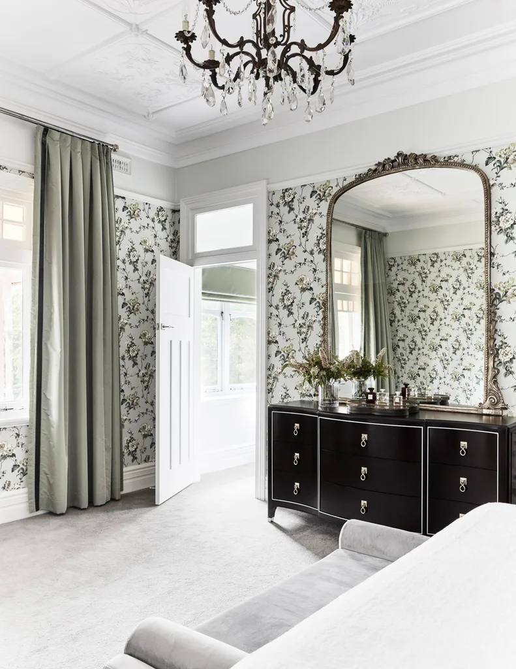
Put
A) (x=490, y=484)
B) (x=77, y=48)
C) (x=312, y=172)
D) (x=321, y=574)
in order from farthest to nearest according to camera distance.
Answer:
(x=312, y=172) → (x=77, y=48) → (x=490, y=484) → (x=321, y=574)

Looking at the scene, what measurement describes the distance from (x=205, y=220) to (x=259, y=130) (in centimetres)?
91

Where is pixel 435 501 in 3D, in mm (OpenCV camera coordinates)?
(962, 903, 3000)

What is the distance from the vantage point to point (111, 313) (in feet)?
14.0

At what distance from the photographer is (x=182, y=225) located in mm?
4941

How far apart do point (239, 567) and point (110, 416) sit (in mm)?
1730

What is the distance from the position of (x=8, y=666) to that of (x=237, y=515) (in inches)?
80.6

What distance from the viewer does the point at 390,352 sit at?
367 cm

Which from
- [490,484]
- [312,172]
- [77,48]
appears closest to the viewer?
[490,484]

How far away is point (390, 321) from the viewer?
3682 mm

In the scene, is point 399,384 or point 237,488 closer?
point 399,384

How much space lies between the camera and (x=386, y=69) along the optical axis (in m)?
3.54

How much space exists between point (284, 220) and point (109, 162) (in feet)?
4.77

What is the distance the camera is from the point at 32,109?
388 centimetres

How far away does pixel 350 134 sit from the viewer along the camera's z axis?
392 centimetres

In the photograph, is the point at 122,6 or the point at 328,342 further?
the point at 328,342

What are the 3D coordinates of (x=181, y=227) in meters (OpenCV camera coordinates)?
(-0.68, -0.96, 4.95)

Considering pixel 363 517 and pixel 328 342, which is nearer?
pixel 363 517

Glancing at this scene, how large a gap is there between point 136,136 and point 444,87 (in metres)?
2.48

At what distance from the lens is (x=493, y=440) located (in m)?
2.84

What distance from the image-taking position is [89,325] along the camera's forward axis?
418 centimetres

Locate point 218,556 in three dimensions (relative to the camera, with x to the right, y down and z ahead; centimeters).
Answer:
(-22, 127, 316)

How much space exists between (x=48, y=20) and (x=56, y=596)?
3.06 metres
